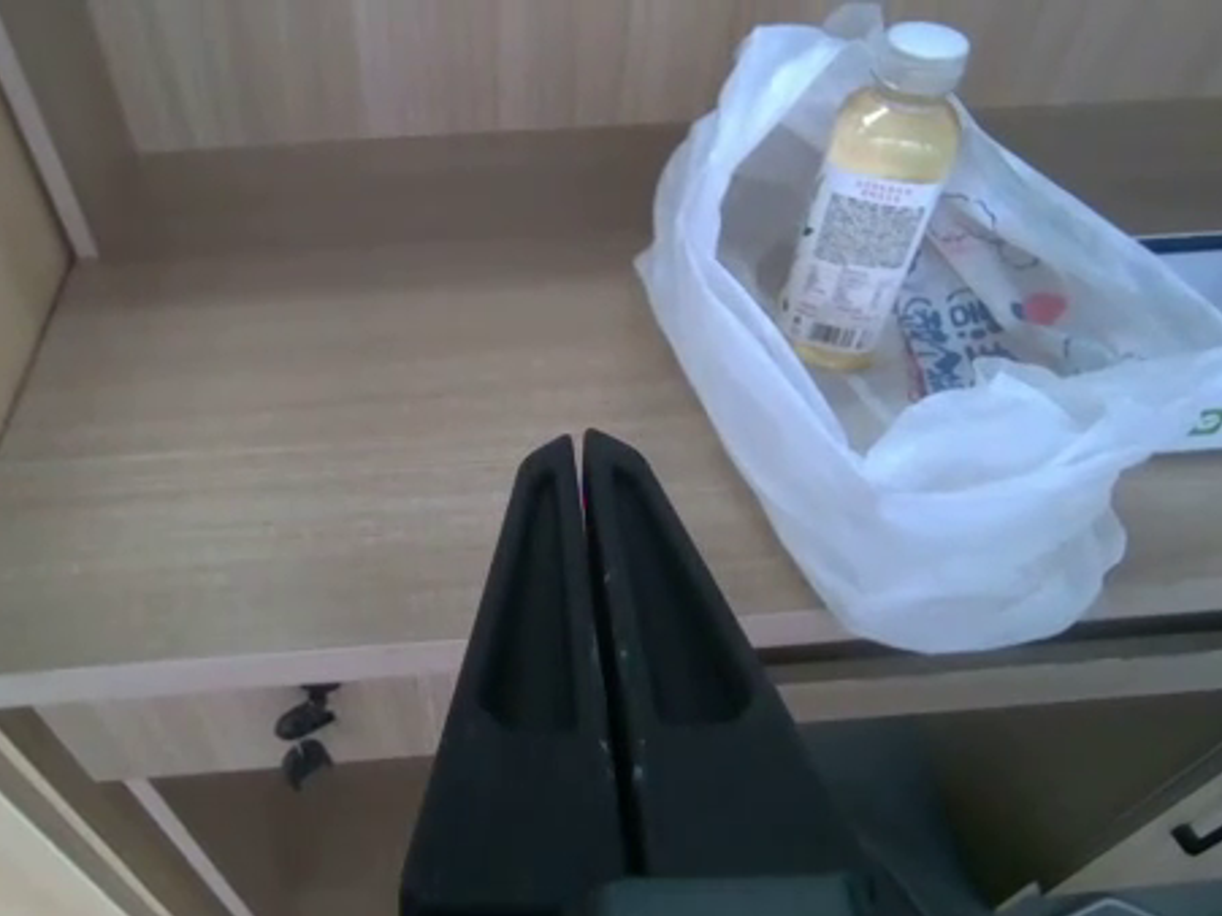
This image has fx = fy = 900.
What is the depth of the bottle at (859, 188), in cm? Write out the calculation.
Actual size ≈ 5.7 cm
Endpoints: (820, 176), (932, 211)
Size in the image = sqrt((932 - 820)^2 + (211 - 176)^2) = 117 px
Distance = focal length * actual size / size in the image = 900 * 5.7 / 117 = 43.8 cm
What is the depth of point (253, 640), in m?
0.408
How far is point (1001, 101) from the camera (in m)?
0.734
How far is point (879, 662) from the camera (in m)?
0.520
